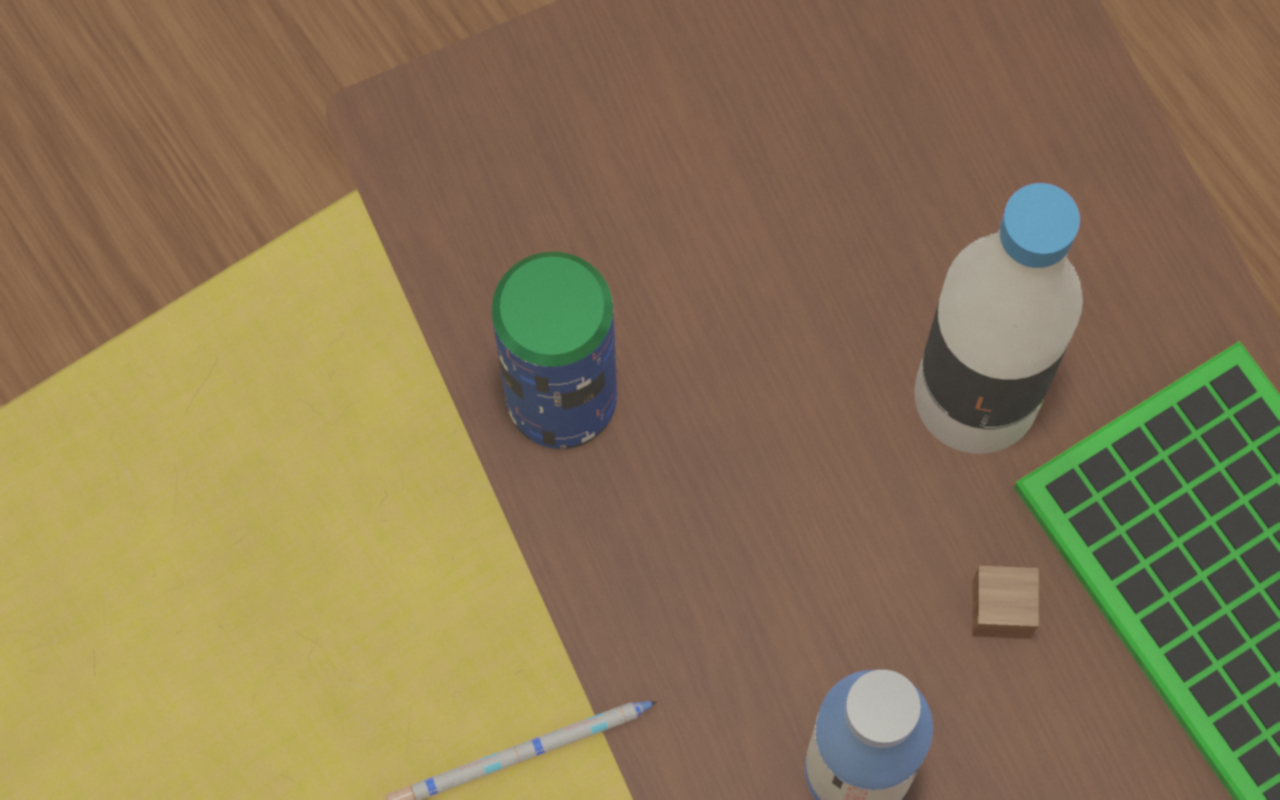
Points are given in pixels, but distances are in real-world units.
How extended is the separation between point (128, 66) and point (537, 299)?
92.7 cm

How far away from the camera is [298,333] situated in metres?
1.326

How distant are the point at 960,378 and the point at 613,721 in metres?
0.225

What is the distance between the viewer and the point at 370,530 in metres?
1.296

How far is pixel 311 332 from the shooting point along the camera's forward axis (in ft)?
4.349

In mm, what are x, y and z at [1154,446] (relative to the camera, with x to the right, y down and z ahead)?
(242, 22, 1288)

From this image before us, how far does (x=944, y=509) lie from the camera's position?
1297mm

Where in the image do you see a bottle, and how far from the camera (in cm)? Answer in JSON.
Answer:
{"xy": [868, 738], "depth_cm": 111.5}

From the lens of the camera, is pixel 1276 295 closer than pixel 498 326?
No

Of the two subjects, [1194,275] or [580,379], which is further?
[1194,275]

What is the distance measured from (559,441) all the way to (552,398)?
0.220ft

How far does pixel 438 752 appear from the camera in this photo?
49.75 inches

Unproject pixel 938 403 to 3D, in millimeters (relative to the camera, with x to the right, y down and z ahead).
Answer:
(138, 2, 1266)

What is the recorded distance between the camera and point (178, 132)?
2012mm

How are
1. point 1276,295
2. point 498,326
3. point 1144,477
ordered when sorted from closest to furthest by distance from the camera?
point 498,326 → point 1144,477 → point 1276,295

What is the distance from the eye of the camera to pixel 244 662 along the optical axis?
1.277 metres

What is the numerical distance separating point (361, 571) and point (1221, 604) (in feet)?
1.315

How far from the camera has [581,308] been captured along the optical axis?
3.891 ft
